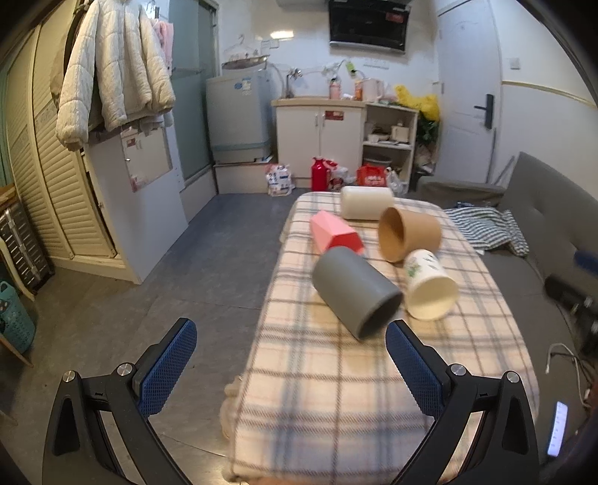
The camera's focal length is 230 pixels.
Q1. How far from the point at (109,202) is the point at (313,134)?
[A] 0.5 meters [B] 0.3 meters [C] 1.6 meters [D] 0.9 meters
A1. C

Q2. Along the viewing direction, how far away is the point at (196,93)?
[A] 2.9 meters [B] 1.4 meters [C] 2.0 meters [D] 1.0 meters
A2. B

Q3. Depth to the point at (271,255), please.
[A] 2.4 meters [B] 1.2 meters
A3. B

